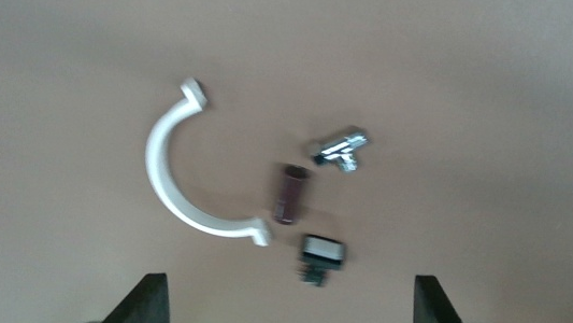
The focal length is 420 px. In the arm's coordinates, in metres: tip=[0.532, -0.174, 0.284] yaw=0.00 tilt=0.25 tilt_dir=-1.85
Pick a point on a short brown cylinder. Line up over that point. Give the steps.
Short brown cylinder: at (296, 176)
Spot straight below the gripper: (326, 110)
Offset right in the image: about -0.032 m
Offset up in the image: about -0.069 m
Image right, in the arm's axes = (cos(yaw), sin(yaw)) = (cos(0.00), sin(0.00)) = (1.000, 0.000)
Image up, in the arm's axes = (-sin(yaw), cos(yaw)) = (0.000, 1.000)
Move = offset right * image right + offset up * image up = -0.032 * (1.000, 0.000) + (-0.069) * (0.000, 1.000) = (-0.032, -0.069) m
Target = tip + move = (0.532, -0.174) + (-0.032, -0.069) = (0.500, -0.243) m
Distance to move = sqrt((-0.032)^2 + (-0.069)^2) = 0.076 m
Lined up before the move (within 0.02 m)? 0.076 >= 0.02, so no
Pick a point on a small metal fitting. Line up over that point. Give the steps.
Small metal fitting: at (339, 151)
Spot straight below the gripper: (326, 110)
Offset right in the image: about 0.013 m
Offset up in the image: about -0.040 m
Image right, in the arm's axes = (cos(yaw), sin(yaw)) = (cos(0.00), sin(0.00)) = (1.000, 0.000)
Image up, in the arm's axes = (-sin(yaw), cos(yaw)) = (0.000, 1.000)
Move = offset right * image right + offset up * image up = 0.013 * (1.000, 0.000) + (-0.040) * (0.000, 1.000) = (0.013, -0.040) m
Target = tip + move = (0.532, -0.174) + (0.013, -0.040) = (0.545, -0.214) m
Distance to move = sqrt(0.013^2 + (-0.040)^2) = 0.042 m
Lined up before the move (within 0.02 m)? 0.042 >= 0.02, so no
